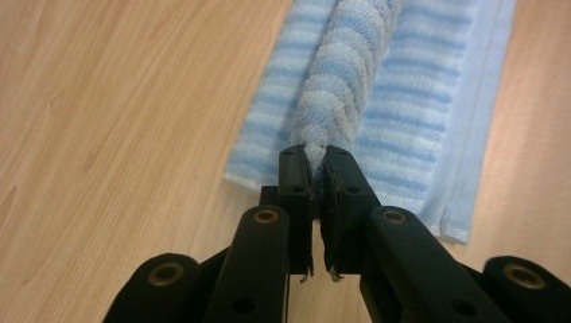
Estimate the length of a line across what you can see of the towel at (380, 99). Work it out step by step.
Actual span ~ 14.8 cm
Edges: (263, 76), (489, 121)
Apparent span = sqrt((489 - 263)**2 + (121 - 76)**2) = 230 px
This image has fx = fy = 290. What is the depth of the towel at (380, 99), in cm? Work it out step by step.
Distance from the camera = focal length * actual span / apparent span = 290 * 14.8 / 230 = 18.7 cm
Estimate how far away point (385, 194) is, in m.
0.18
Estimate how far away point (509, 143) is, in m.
0.17
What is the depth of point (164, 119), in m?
0.22
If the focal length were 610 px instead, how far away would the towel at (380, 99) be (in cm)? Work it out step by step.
Distance from the camera = focal length * actual span / apparent span = 610 * 14.8 / 230 = 39.3 cm
